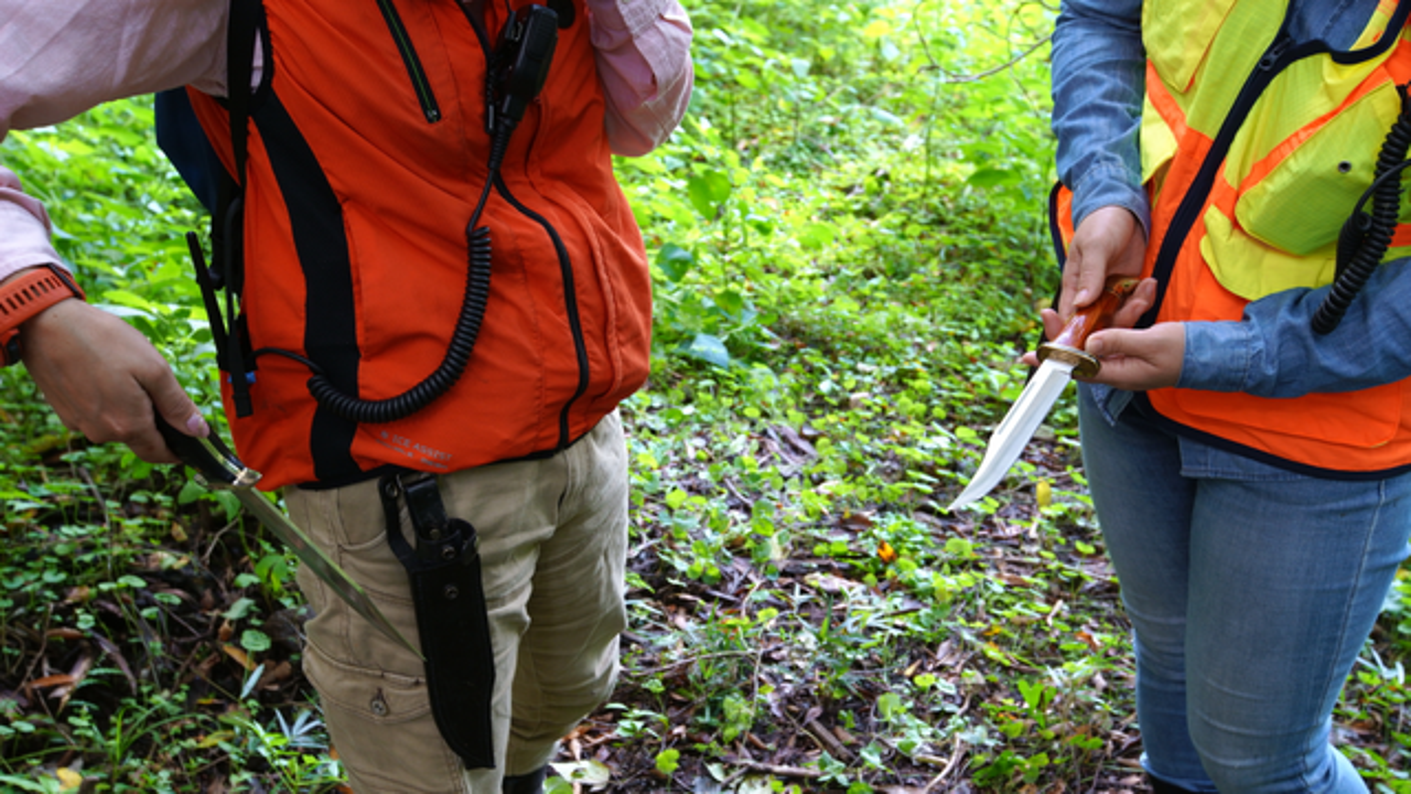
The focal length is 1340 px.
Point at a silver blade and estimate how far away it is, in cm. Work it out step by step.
Pixel: (320, 563)
Edges: (232, 488), (422, 658)
Apparent span = sqrt((422 - 232)^2 + (658 - 488)^2) = 255 px
Actual span ≈ 22.2 cm
Depth = focal length * actual span / apparent span = 1340 * 22.2 / 255 = 116.7 cm
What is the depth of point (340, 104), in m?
1.12
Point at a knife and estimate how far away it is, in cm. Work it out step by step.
Pixel: (272, 519)
Edges: (155, 413), (424, 658)
Apparent span = sqrt((424 - 155)^2 + (658 - 413)^2) = 364 px
Actual span ≈ 30.2 cm
Depth = focal length * actual span / apparent span = 1340 * 30.2 / 364 = 111.2 cm
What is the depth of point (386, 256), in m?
1.15
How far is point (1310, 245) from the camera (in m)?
1.19
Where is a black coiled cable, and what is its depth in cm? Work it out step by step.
Pixel: (457, 338)
Edges: (367, 422), (512, 124)
Apparent span = sqrt((512 - 367)^2 + (422 - 124)^2) = 331 px
Actual span ≈ 28.7 cm
Depth = focal length * actual span / apparent span = 1340 * 28.7 / 331 = 116.2 cm
